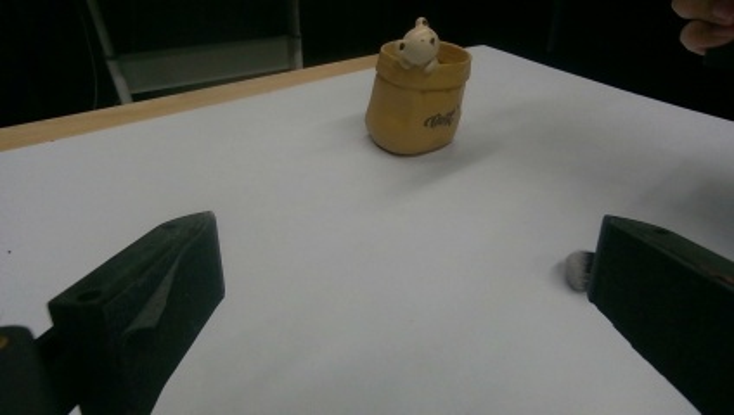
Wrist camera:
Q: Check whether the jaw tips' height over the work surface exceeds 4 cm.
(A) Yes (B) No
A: (A) Yes
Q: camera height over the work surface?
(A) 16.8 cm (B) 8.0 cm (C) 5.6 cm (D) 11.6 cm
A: (A) 16.8 cm
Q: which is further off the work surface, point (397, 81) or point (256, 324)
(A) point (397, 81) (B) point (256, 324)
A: (A) point (397, 81)
